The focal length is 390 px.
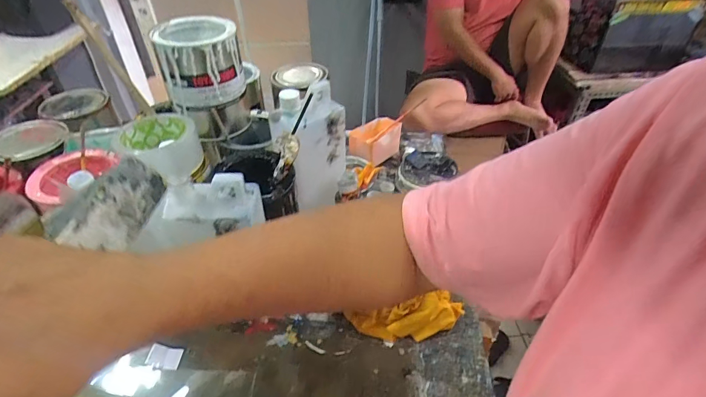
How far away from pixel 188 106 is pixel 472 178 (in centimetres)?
40.6

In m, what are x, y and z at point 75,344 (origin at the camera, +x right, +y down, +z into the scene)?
(-0.128, 0.067, 0.182)

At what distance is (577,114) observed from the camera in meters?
1.819

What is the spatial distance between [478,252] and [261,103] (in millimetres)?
597

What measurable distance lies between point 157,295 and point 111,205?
0.099 m

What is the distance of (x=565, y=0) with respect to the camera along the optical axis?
1553 millimetres

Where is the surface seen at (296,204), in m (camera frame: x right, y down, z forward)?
(-0.077, 0.008, 0.533)

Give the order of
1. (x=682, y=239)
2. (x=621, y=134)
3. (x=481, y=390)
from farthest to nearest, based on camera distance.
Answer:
(x=481, y=390), (x=621, y=134), (x=682, y=239)

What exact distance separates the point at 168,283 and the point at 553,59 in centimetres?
188.8

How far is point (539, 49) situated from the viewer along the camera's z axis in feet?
5.359

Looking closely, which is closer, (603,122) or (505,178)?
(603,122)

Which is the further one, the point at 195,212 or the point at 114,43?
the point at 114,43

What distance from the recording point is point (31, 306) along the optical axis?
17.7 cm

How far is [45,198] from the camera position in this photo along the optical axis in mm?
486

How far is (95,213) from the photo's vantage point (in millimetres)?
258

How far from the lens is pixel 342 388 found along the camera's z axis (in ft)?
1.532

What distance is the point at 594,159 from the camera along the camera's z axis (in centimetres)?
22.7

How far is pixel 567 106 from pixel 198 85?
178.4cm

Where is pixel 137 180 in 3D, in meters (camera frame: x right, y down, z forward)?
(-0.162, -0.013, 0.295)

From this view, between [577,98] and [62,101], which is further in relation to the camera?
[577,98]

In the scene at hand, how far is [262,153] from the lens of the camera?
55.4cm

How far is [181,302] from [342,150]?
39.9 cm

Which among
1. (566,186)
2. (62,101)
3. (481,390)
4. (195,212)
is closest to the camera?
(566,186)
